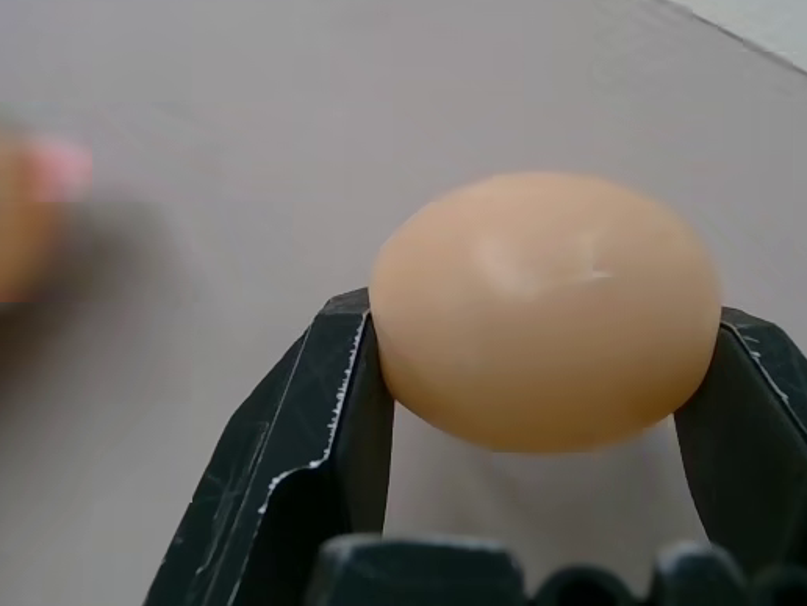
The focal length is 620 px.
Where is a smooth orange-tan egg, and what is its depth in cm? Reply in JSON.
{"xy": [546, 304], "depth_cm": 7.1}
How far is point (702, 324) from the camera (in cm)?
7.6
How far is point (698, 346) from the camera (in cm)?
7.6
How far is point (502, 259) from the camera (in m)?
0.07
